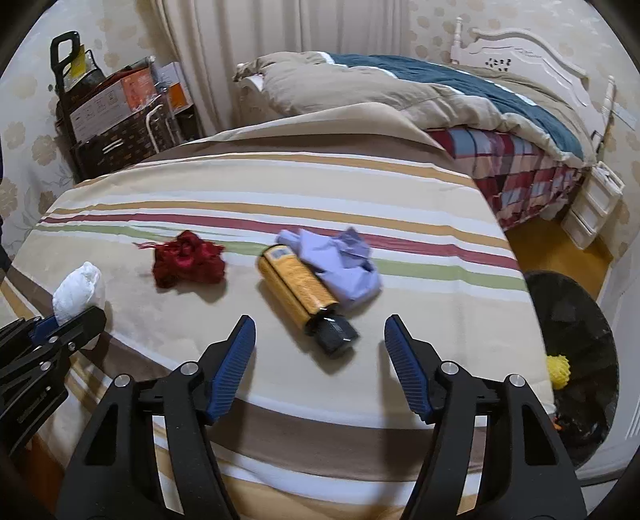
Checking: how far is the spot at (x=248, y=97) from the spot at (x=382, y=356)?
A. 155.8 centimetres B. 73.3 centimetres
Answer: A
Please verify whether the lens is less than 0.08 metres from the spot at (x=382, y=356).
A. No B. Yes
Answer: A
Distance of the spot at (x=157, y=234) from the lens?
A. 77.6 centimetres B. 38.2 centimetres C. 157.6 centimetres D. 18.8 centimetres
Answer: D
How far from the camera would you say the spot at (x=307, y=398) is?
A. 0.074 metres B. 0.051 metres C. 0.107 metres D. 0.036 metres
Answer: C
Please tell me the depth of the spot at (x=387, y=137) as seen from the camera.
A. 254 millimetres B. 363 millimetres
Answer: A
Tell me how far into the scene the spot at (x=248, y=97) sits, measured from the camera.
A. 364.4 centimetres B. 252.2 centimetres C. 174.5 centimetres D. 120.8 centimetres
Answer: D
